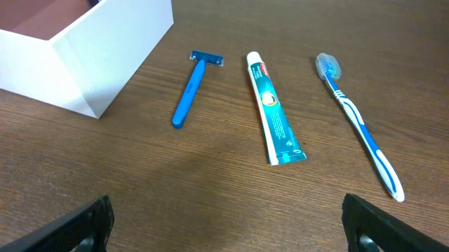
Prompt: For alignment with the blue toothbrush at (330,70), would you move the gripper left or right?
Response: Right, that's it.

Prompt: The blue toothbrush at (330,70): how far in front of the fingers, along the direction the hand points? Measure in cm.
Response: 22 cm.

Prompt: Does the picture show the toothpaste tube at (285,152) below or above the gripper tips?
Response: In the picture, the toothpaste tube at (285,152) is above the gripper tips.

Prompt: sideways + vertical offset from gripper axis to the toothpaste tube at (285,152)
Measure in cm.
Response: Move the gripper 6 cm to the right and 4 cm down.

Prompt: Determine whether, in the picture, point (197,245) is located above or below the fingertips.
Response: In the picture, point (197,245) is below the fingertips.

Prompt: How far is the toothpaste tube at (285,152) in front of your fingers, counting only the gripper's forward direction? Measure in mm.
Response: Something like 114 mm.

